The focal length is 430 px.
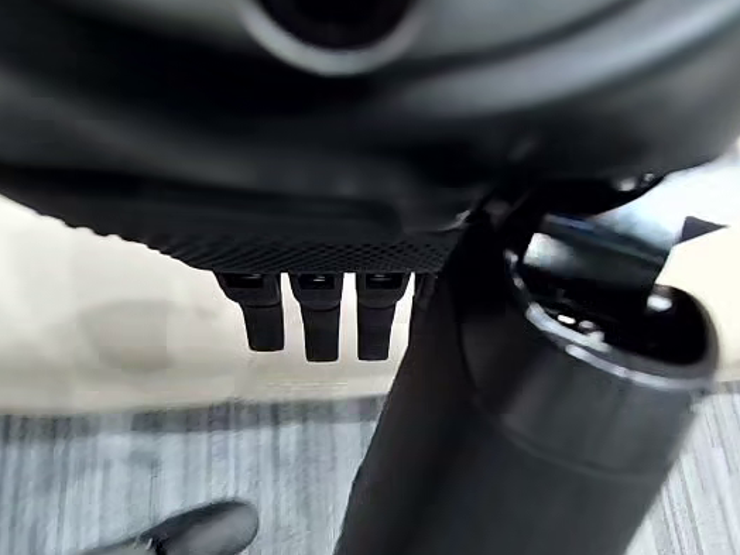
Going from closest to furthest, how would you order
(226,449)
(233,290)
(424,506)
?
1. (424,506)
2. (233,290)
3. (226,449)

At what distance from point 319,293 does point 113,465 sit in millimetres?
531

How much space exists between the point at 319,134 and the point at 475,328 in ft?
0.11

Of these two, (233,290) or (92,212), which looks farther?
(233,290)

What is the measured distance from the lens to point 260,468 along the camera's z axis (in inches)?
22.13

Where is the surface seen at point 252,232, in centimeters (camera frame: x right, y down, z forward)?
(-1.9, -0.7, 6.8)

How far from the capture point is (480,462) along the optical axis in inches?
2.51

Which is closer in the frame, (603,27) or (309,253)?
(603,27)

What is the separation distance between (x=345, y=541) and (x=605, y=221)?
0.275 ft

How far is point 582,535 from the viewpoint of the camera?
6.2 centimetres

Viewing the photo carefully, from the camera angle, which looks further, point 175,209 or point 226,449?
point 226,449

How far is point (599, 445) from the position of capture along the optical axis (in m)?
0.06

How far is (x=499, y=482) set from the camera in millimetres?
63

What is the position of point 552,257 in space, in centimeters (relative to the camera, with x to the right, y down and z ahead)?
(2.5, -0.3, 6.0)

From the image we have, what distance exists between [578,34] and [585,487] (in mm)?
57

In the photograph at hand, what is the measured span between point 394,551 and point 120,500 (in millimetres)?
577

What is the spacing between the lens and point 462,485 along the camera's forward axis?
66 millimetres

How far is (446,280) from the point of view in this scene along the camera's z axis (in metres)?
0.07

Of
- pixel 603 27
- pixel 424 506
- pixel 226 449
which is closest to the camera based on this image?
pixel 603 27

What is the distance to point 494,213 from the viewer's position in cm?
6.4

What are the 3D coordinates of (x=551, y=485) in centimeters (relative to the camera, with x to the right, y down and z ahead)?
(2.6, 3.0, 6.0)

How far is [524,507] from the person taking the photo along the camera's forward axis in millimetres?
63
